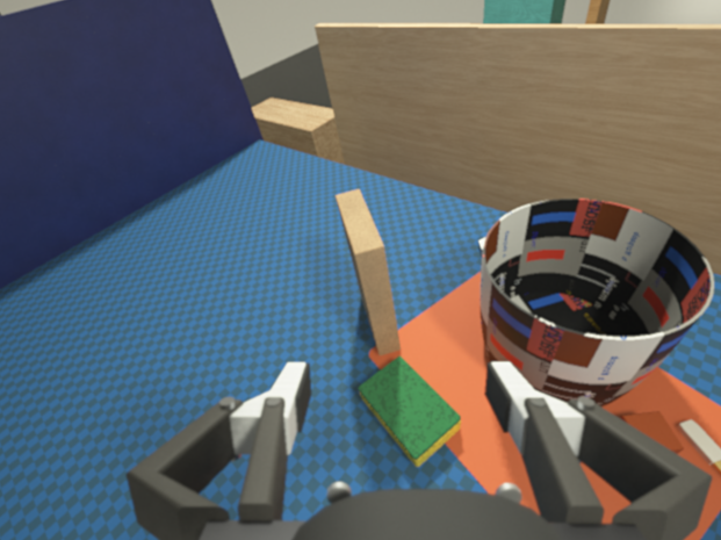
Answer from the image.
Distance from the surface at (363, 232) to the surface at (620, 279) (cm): 30
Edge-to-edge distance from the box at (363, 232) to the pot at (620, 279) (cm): 9
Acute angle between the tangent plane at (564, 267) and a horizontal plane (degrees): 84
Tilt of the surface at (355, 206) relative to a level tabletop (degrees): 0
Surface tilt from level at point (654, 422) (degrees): 0
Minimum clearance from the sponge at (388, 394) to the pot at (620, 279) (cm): 7
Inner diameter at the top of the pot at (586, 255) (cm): 18
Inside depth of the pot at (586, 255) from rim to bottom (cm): 14
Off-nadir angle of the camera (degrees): 46
